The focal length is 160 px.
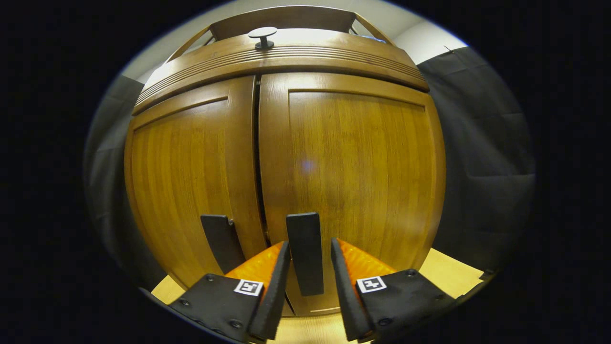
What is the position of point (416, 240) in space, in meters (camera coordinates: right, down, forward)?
(0.196, 0.131, 0.196)

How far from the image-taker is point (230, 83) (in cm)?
14.9

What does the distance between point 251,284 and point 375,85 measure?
0.896ft

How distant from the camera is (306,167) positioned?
0.168 metres

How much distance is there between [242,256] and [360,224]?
15.6cm

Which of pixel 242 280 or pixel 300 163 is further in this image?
pixel 300 163

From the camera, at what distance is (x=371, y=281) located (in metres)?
0.062

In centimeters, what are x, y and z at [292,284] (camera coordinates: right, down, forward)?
(-2.0, 18.0, 16.8)

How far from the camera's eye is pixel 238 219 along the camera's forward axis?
0.542ft

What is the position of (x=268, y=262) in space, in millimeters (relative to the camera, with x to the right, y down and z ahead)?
(-30, 77, 100)

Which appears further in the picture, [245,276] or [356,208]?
[356,208]

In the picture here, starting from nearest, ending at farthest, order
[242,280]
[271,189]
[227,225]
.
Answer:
[242,280] → [227,225] → [271,189]

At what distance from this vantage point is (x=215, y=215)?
0.425 ft

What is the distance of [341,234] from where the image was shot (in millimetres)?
180

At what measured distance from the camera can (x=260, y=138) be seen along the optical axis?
16.0cm

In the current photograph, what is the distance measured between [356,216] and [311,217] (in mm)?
73

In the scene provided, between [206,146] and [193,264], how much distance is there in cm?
22.6

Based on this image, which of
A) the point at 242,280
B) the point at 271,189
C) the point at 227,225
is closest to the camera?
the point at 242,280

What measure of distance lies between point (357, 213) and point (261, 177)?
12.7cm

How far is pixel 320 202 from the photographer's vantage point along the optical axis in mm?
173

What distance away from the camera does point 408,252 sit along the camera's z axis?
19.7 cm

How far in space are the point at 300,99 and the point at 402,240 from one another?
278 millimetres
